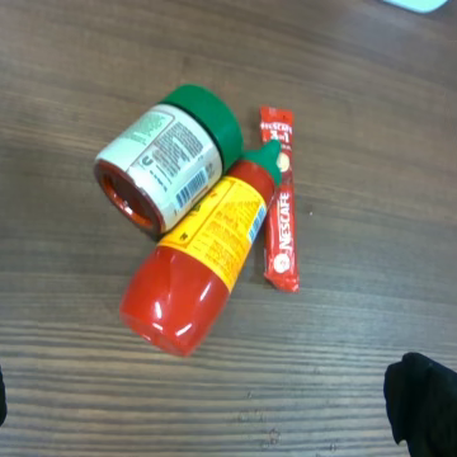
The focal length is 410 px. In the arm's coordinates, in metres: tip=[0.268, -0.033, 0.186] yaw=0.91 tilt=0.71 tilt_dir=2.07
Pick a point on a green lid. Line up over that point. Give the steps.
Green lid: at (191, 97)
Going straight down, the gripper lands at: (102, 329)
Error right in the picture ≈ 0.040 m
Error up in the picture ≈ 0.149 m
Picture right, in the arm's axes = (cos(yaw), sin(yaw)) = (cos(0.91), sin(0.91)) = (0.614, 0.790)
Picture up, in the arm's axes = (-sin(yaw), cos(yaw)) = (-0.790, 0.614)
Move = error right * picture right + error up * picture up = 0.040 * (0.614, 0.790) + 0.149 * (-0.790, 0.614) = (-0.093, 0.123) m
Target = tip + move = (0.268, -0.033) + (-0.093, 0.123) = (0.175, 0.090) m
Length of the move = sqrt((-0.093)^2 + 0.123^2) = 0.154 m
Already lined up (within 0.02 m)? 0.154 >= 0.02, so no
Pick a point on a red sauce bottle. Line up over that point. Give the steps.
Red sauce bottle: at (182, 284)
Going straight down, the gripper lands at: (102, 329)
Error right in the picture ≈ 0.038 m
Error up in the picture ≈ 0.029 m
Picture right, in the arm's axes = (cos(yaw), sin(yaw)) = (cos(0.91), sin(0.91)) = (0.614, 0.790)
Picture up, in the arm's axes = (-sin(yaw), cos(yaw)) = (-0.790, 0.614)
Move = error right * picture right + error up * picture up = 0.038 * (0.614, 0.790) + 0.029 * (-0.790, 0.614) = (0.000, 0.048) m
Target = tip + move = (0.268, -0.033) + (0.000, 0.048) = (0.268, 0.015) m
Length of the move = sqrt(0.000^2 + 0.048^2) = 0.048 m
Already lined up (within 0.02 m)? 0.048 >= 0.02, so no
